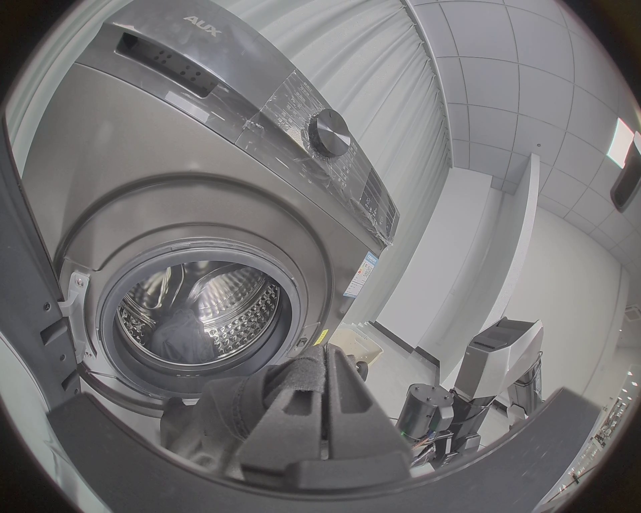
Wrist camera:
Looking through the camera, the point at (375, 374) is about 118 cm away.
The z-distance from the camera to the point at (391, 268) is 196 cm.
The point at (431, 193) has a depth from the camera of 196 cm.
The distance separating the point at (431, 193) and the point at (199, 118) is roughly 253 cm.
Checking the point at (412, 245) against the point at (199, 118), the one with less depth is the point at (199, 118).
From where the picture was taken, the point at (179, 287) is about 39 cm away.
